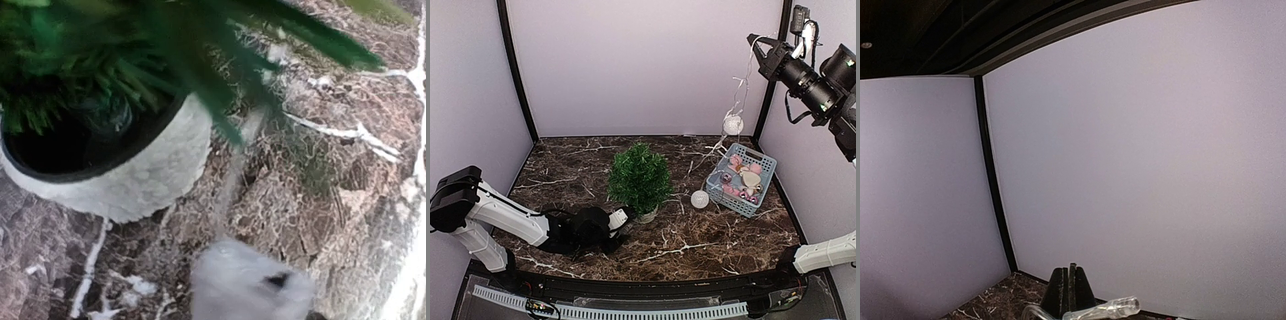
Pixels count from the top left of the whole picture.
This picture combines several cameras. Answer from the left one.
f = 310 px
what is distance between the point at (92, 236) and the pot seen at (125, 175)
Reply in plain English.
roughly 2.9 inches
what is distance between the point at (71, 246) and the point at (81, 313)
Reply in plain English.
roughly 1.5 inches
what is distance between the point at (352, 204) and the point at (3, 269)
Reply in plain English.
roughly 8.3 inches
what is distance between the point at (19, 241) and the point at (387, 107)
Reply in plain English.
roughly 9.6 inches
Quick one: depth of the point at (19, 241)? Reply in plain English.
6.7 inches or so.
From where the camera stands, is the pot seen at (125, 175) or the point at (71, 246) closer? Reply in plain English.
The pot seen at (125, 175), I think.
Taking 3.3 inches as the threshold, is the point at (81, 313) beyond it from the camera?
yes
